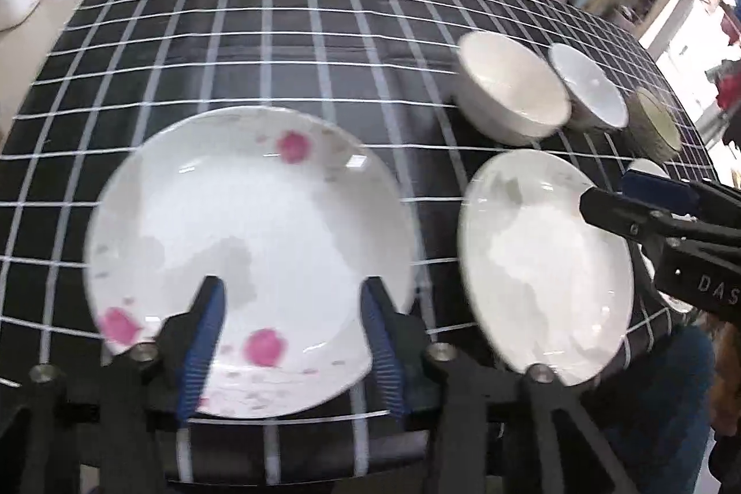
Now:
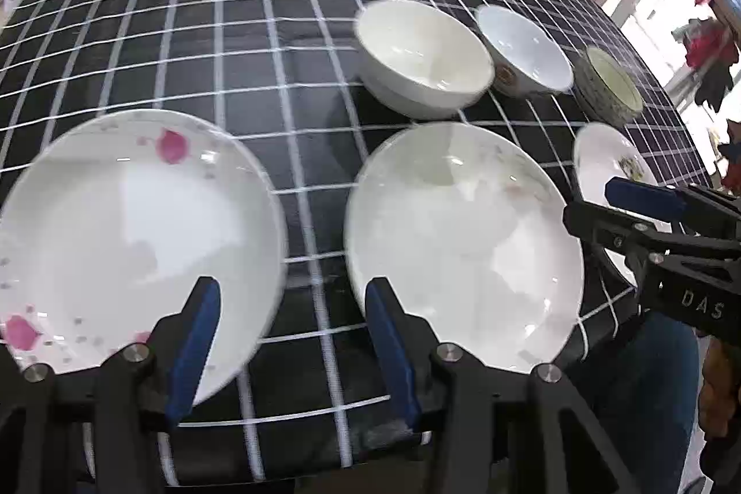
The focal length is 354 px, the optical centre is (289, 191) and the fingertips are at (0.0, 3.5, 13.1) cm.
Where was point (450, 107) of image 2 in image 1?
[533, 136]
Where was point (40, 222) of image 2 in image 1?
[146, 210]
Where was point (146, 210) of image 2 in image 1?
[261, 207]
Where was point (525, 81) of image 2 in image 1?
[589, 117]
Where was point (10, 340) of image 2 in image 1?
[110, 333]
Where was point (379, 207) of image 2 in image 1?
[484, 223]
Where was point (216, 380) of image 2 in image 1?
[331, 385]
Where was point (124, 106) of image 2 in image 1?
[229, 101]
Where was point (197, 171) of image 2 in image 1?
[317, 173]
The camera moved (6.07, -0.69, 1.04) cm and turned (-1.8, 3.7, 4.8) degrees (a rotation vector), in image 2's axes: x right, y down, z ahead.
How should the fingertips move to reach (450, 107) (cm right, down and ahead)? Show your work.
Match in image 1: (533, 136)
Lens distortion: too large to triangulate
Depth ≈ 22.4 cm
Right of the camera ≈ 11.3 cm
Down from the camera ≈ -5.9 cm
Offset = (right, down, depth) - fingertips = (11.3, -5.9, 22.4) - (0.0, 3.5, 13.1) = (11.3, -9.4, 9.3) cm
If I closed now, would that point be between the fingertips? no
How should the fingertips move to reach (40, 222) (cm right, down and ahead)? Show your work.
Match in image 1: (146, 210)
Lens distortion: too large to triangulate
Depth ≈ 18.2 cm
Right of the camera ≈ -15.7 cm
Down from the camera ≈ 2.0 cm
Offset = (right, down, depth) - fingertips = (-15.7, 2.0, 18.2) - (0.0, 3.5, 13.1) = (-15.7, -1.5, 5.1) cm
If I closed now, would that point be between the fingertips? no
